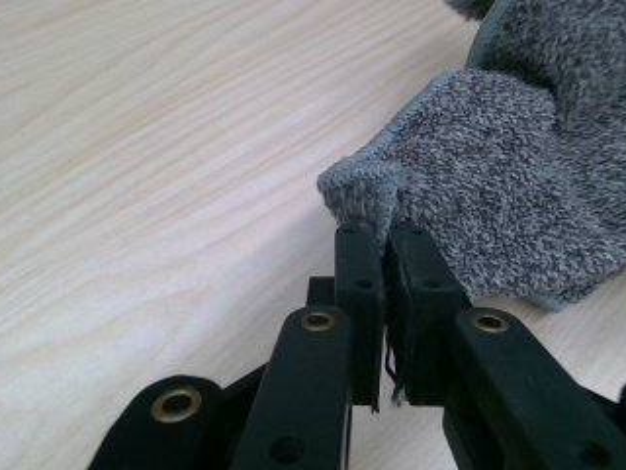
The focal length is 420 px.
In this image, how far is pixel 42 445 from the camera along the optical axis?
12.9 cm

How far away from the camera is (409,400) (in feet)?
0.26

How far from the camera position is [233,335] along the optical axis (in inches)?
5.74

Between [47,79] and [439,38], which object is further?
[439,38]

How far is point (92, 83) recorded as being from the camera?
205 mm

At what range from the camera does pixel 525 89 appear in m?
0.12

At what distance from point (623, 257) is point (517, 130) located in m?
0.04

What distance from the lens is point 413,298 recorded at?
76 mm

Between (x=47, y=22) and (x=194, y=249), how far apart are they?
161 mm

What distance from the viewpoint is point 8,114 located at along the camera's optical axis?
19.4 cm

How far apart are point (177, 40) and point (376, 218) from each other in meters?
0.18

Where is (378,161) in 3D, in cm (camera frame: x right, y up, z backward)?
(1.6, 1.8, -10.4)

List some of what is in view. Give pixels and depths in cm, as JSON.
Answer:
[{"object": "cloth", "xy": [362, 187], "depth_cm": 9.8}]

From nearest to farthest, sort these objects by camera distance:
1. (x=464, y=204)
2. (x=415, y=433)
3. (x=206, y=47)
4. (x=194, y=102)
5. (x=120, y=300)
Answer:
(x=464, y=204)
(x=415, y=433)
(x=120, y=300)
(x=194, y=102)
(x=206, y=47)

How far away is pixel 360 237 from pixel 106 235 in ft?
0.37

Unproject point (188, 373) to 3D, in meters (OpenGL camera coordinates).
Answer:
(-0.040, -0.045, -0.140)

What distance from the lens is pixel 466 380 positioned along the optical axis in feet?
0.21

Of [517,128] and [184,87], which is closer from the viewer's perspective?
[517,128]
